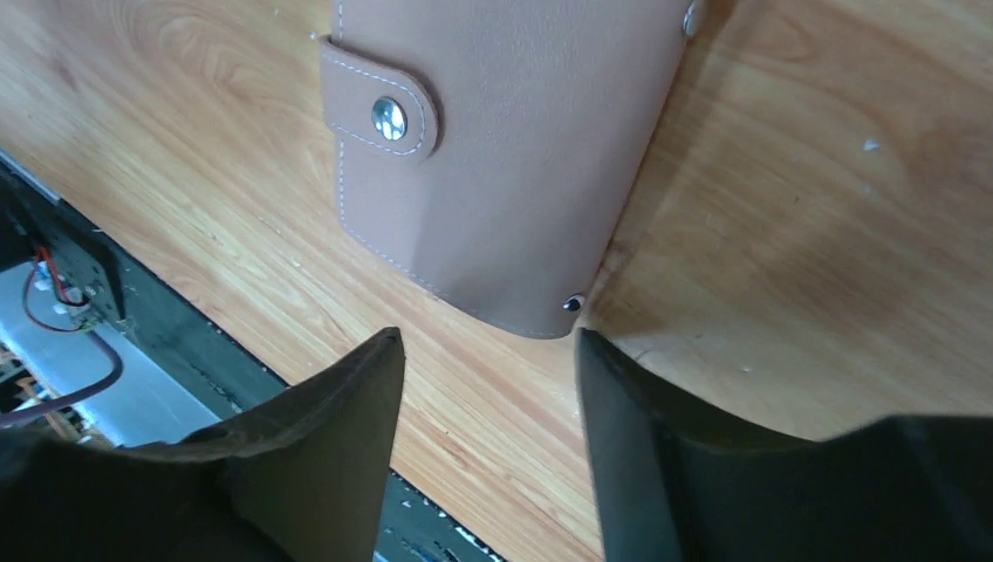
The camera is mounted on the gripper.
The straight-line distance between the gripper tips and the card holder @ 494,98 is 7.2 centimetres.
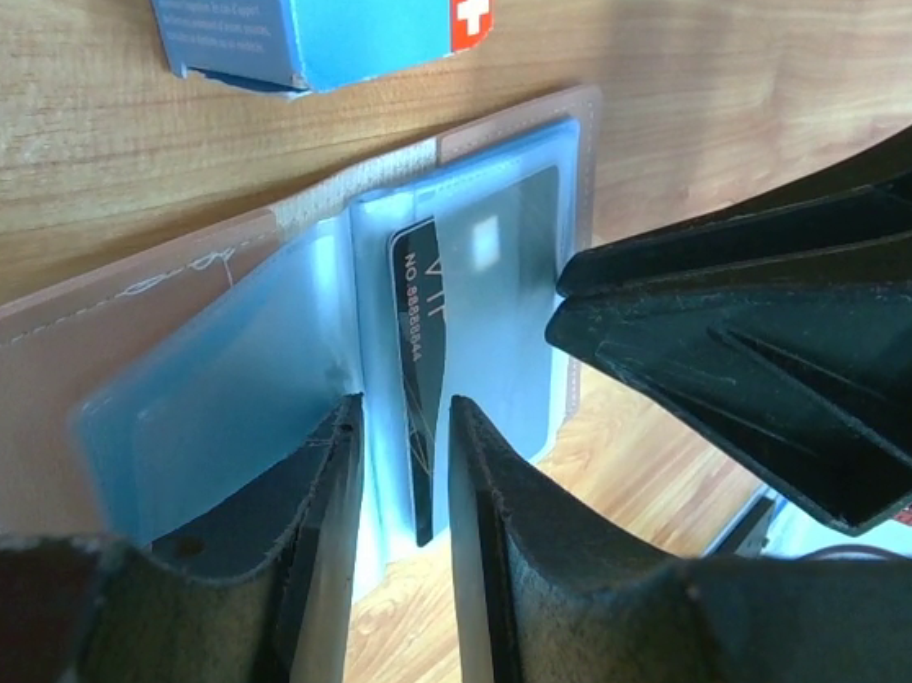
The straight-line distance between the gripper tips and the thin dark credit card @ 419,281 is 2.7 centimetres.
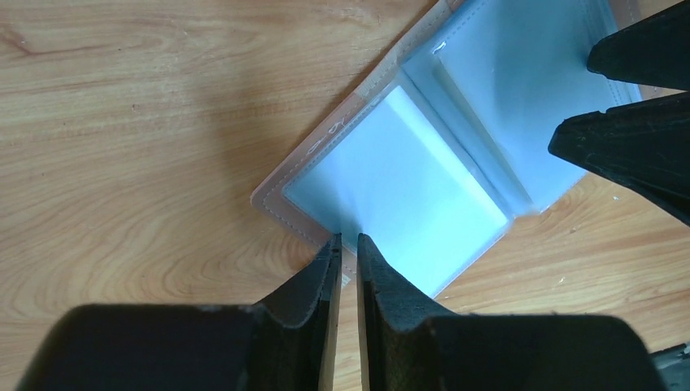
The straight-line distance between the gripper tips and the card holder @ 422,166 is 4.4 centimetres.
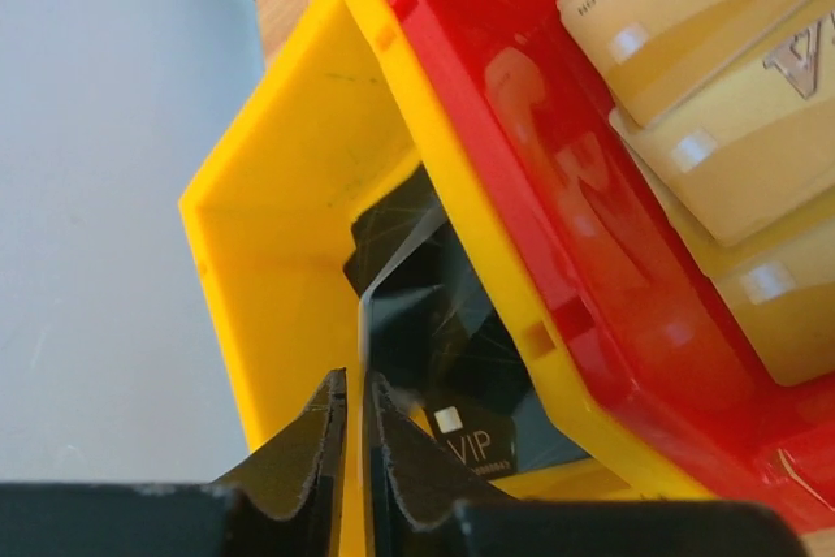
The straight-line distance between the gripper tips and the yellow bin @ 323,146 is 10.3 centimetres.
